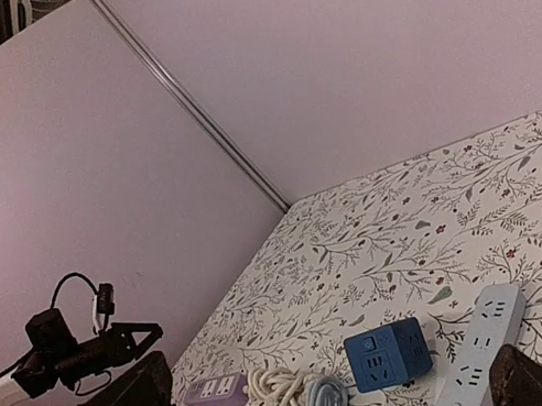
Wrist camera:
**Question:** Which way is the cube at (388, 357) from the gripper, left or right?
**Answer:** Right

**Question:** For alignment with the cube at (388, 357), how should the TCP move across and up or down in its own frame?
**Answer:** 0.06 m to the right, 0.19 m down

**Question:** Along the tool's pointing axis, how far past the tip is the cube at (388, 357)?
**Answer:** ~0.16 m

